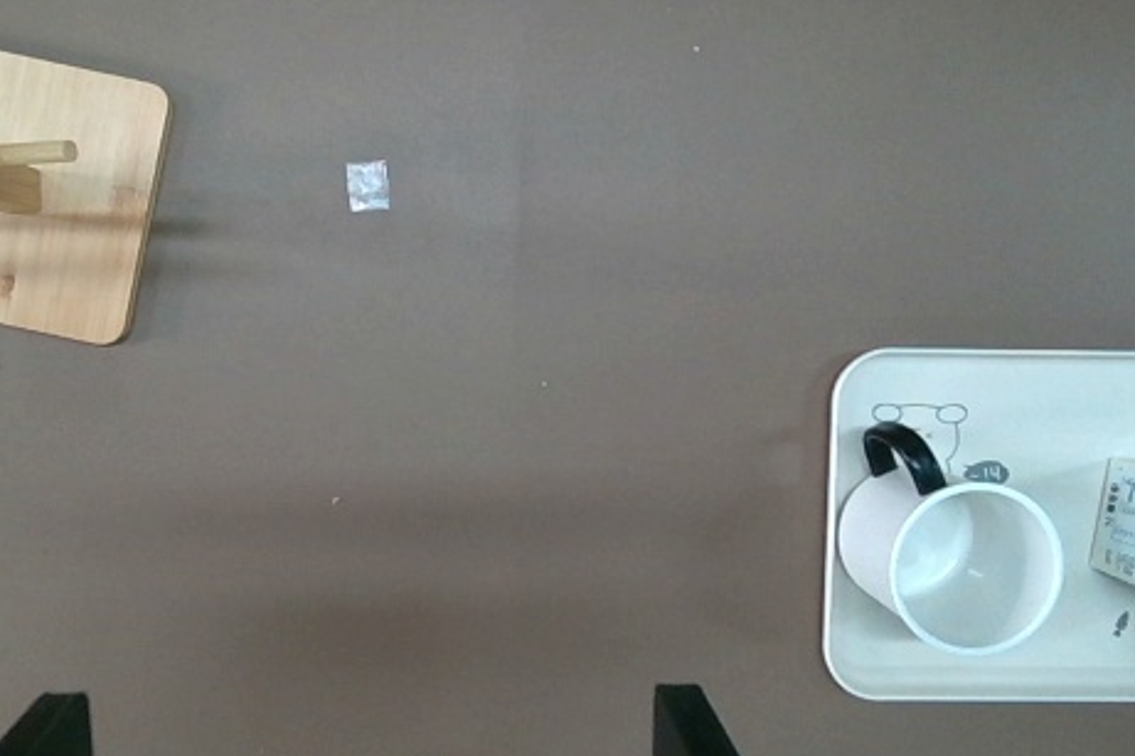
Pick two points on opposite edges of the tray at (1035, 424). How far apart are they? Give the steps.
True span ≈ 22.0 cm
Opposite edges: (1020, 353), (1020, 700)
Span in the image = 700 − 353 = 347 px
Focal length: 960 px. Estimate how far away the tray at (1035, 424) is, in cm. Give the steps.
Depth = focal length × true span / span in the image = 960 × 22.0 / 347 = 60.9 cm
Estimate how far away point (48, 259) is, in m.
0.572
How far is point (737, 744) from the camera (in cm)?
60.0
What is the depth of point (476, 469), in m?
0.590
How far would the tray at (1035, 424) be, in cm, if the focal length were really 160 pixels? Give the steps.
Depth = focal length × true span / span in the image = 160 × 22.0 / 347 = 10.1 cm
